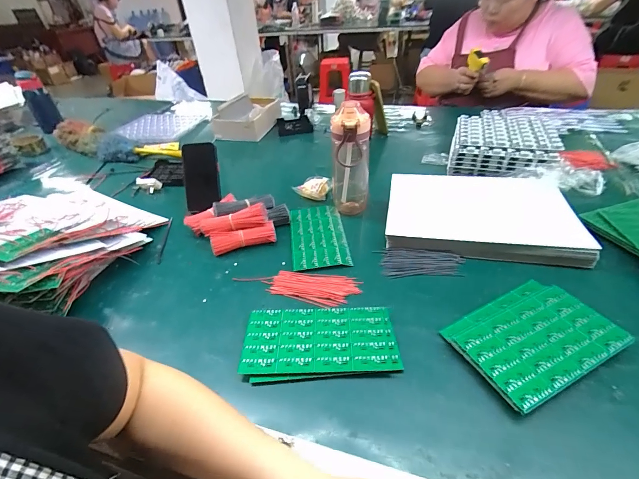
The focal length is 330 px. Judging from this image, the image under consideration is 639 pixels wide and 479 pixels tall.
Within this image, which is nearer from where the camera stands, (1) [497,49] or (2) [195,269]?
(2) [195,269]

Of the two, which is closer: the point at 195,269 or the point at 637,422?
the point at 637,422

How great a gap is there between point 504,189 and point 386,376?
1.678 feet

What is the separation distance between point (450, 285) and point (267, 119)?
802 mm

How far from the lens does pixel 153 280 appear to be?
572 millimetres

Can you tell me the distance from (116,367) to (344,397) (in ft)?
0.815

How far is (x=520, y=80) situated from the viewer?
109.8 cm

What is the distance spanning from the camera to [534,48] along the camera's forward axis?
1.117 meters

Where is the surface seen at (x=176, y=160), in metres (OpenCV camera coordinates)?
(-0.402, -0.221, 0.922)

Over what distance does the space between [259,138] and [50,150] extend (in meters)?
0.726

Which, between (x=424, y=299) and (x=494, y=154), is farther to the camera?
(x=494, y=154)

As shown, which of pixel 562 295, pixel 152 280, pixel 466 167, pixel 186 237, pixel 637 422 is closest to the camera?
pixel 637 422

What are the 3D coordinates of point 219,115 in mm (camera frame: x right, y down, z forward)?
(-316, -391, 1040)

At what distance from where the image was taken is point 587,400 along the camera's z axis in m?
0.373

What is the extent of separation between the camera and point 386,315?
475mm

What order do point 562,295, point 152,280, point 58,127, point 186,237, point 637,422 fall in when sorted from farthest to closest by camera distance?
point 58,127 → point 186,237 → point 152,280 → point 562,295 → point 637,422

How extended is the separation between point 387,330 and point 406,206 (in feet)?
1.372

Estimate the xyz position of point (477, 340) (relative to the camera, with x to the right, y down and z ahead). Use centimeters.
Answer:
(20.0, 12.8, 41.6)

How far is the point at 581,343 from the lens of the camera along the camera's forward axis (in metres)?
0.401

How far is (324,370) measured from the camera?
16.14 inches

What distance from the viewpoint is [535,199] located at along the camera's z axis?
683 mm

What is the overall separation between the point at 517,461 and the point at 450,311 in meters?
0.188

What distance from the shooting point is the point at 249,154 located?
1.075 metres
